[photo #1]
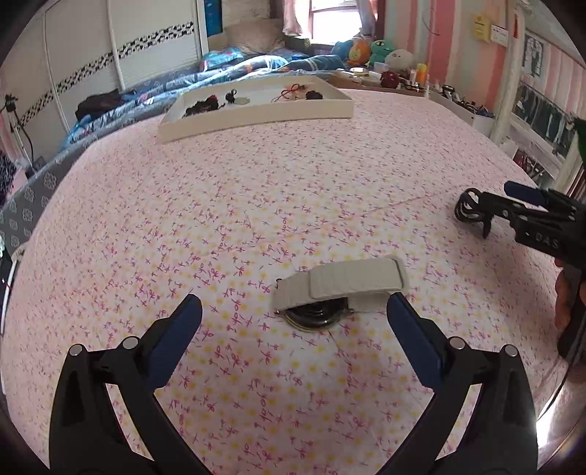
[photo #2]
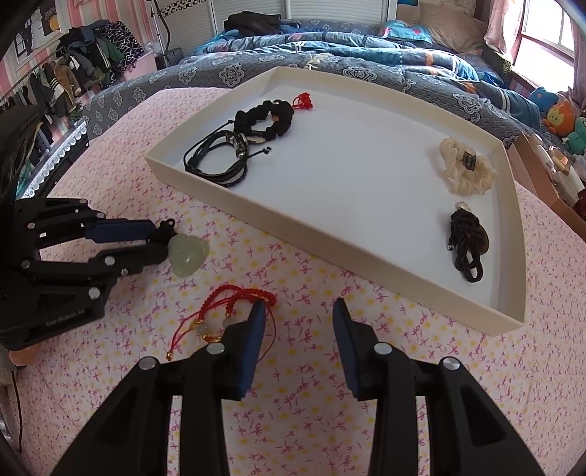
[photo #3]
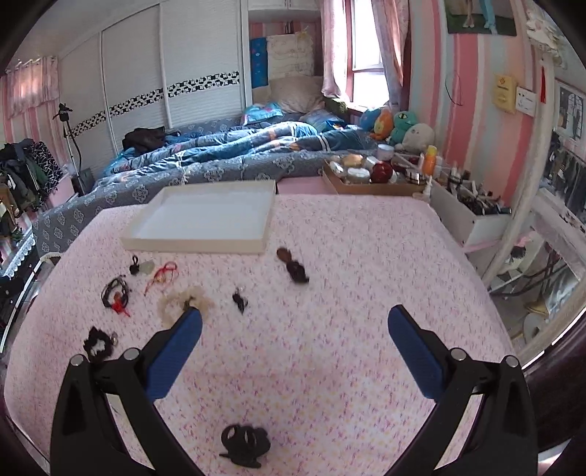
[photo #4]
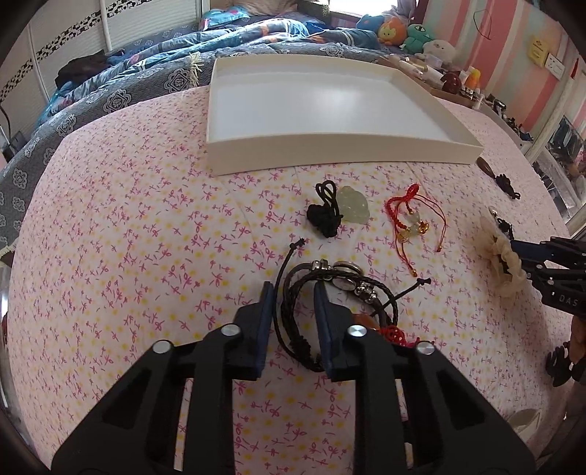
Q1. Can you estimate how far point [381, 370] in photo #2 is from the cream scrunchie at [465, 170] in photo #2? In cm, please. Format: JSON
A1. {"result_cm": 21.2}

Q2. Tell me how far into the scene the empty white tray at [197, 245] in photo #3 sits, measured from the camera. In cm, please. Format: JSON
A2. {"result_cm": 38.4}

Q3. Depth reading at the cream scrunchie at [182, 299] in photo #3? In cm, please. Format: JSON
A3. {"result_cm": 31.1}

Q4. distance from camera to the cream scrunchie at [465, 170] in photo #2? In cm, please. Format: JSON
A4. {"result_cm": 18.0}

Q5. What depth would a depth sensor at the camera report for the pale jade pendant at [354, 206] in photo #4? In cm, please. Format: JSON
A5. {"result_cm": 16.0}

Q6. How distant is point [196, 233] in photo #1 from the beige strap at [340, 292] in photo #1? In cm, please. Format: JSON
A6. {"result_cm": 13.3}

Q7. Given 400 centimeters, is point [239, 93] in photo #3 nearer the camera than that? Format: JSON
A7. {"result": true}

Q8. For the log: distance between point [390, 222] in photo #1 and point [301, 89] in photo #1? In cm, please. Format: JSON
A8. {"result_cm": 40.1}

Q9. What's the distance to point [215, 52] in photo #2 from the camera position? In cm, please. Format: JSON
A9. {"result_cm": 118.7}

